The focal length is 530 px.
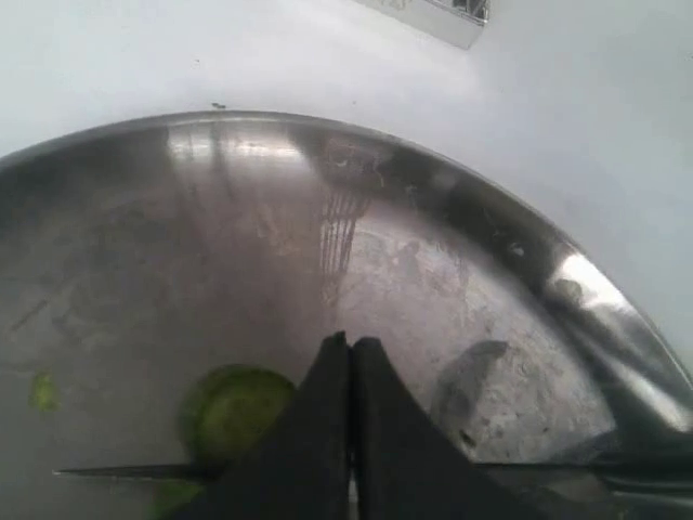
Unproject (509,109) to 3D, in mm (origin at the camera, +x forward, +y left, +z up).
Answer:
(248, -76, 58)

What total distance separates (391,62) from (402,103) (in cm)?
2.2

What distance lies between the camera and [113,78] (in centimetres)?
16.7

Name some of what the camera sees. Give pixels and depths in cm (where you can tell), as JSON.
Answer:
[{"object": "vegetable", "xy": [234, 410]}, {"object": "blade", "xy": [120, 473], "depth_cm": 11.7}, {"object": "plate", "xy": [433, 271]}]

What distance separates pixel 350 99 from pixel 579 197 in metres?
0.115

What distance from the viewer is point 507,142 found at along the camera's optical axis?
235 millimetres

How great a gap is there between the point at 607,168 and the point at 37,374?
9.79 inches

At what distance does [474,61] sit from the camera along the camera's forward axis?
0.255 metres

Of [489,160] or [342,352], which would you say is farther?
[489,160]

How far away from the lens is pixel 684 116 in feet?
1.022

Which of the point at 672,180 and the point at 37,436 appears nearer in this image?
the point at 37,436

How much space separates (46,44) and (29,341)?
0.315 feet

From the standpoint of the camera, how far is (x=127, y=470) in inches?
4.65

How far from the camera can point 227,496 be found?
0.063 metres

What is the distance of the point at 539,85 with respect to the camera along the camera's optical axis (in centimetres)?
27.0

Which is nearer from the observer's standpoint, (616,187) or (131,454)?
(131,454)

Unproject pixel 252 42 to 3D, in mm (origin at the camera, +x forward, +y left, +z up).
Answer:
(198, 34, 71)

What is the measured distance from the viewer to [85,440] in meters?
0.117
